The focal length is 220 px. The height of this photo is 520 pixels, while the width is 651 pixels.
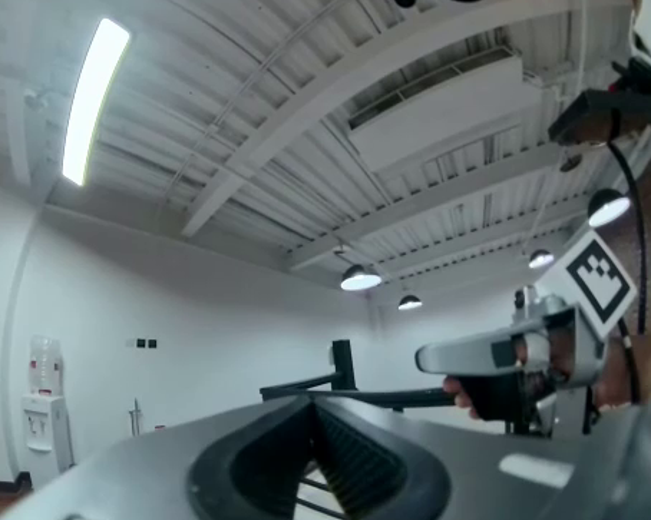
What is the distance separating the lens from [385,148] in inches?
63.44

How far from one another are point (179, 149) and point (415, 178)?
8.001ft

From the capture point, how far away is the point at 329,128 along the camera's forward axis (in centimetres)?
175.6

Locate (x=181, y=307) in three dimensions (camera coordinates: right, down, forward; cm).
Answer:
(-157.7, 48.1, 201.8)

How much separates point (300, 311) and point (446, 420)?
448.8cm

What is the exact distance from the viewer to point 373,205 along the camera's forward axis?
9.344 ft

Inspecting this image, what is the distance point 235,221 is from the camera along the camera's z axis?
269.6cm

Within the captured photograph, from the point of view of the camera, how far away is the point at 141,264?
1.80 metres

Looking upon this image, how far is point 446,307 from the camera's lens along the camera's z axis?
5280 mm

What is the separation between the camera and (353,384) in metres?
1.97

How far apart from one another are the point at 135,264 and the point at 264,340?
1894 millimetres

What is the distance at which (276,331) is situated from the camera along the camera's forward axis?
303.3cm

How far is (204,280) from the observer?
2.37 metres

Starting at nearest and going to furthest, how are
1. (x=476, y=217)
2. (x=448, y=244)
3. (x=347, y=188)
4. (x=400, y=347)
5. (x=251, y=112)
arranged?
(x=251, y=112), (x=347, y=188), (x=476, y=217), (x=448, y=244), (x=400, y=347)

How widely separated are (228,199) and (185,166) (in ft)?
2.06

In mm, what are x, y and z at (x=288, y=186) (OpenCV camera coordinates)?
(-387, -807, 2323)

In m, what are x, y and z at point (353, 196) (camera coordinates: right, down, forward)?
(0.344, -0.774, 2.645)

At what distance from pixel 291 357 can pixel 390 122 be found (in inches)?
125.23

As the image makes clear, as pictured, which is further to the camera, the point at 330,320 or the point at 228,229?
the point at 330,320

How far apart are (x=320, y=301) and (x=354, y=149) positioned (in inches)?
116.45

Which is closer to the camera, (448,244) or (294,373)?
(294,373)

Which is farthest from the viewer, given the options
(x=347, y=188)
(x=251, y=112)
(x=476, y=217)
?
(x=476, y=217)

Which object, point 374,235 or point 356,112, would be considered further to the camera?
point 374,235
